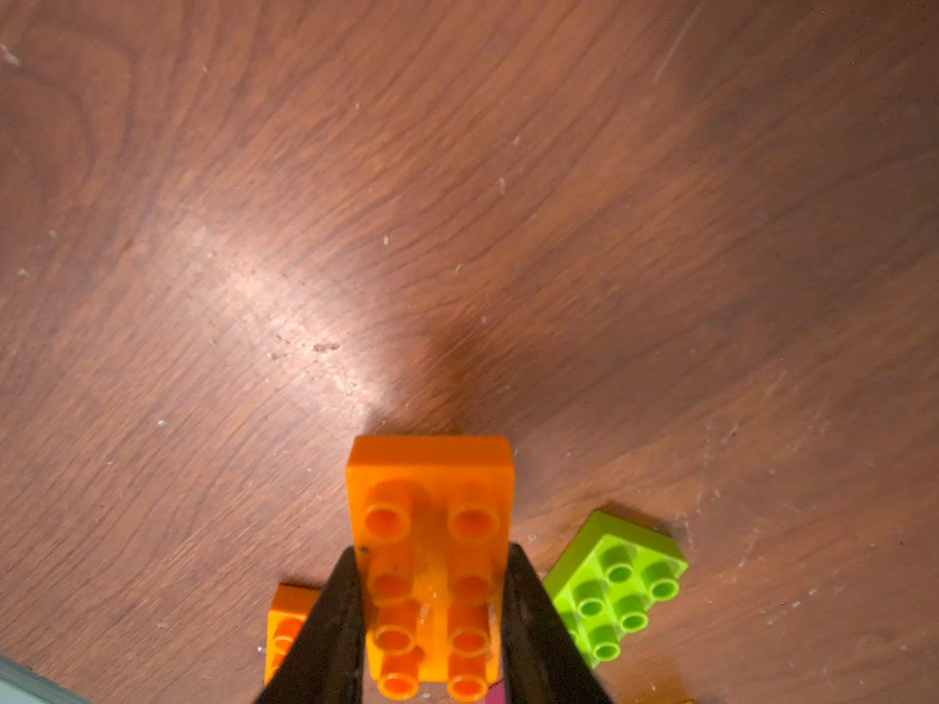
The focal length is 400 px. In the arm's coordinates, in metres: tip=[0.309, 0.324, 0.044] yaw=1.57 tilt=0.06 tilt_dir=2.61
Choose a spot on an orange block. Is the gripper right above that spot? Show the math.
Orange block: at (431, 490)
Where the gripper would land: (441, 571)
Offset right in the image ≈ -0.003 m
Offset up in the image ≈ 0.028 m
Image right, in the arm's axes = (cos(yaw), sin(yaw)) = (cos(1.57), sin(1.57)) = (0.001, 1.000)
Image up, in the arm's axes = (-sin(yaw), cos(yaw)) = (-1.000, 0.001)
Move = offset right · image right + offset up · image up = -0.003 · (0.001, 1.000) + 0.028 · (-1.000, 0.001) = (-0.028, -0.003) m
Target = tip + move = (0.309, 0.324) + (-0.028, -0.003) = (0.281, 0.321) m
Length of the move = √((-0.028)² + (-0.003)²) = 0.028 m
Lined up (within 0.02 m)? 0.028 ≥ 0.02, so no
